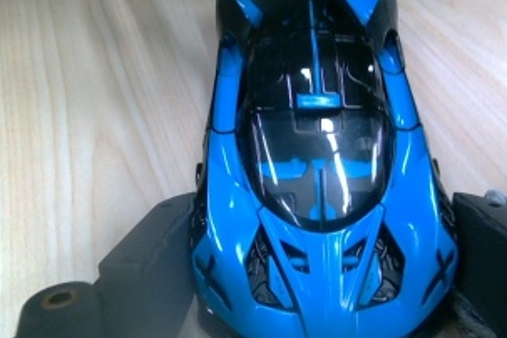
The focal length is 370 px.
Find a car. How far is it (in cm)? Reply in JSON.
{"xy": [323, 240], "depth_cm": 7.6}
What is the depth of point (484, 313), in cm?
7.7
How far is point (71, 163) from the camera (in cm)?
12.7
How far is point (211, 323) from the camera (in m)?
0.081
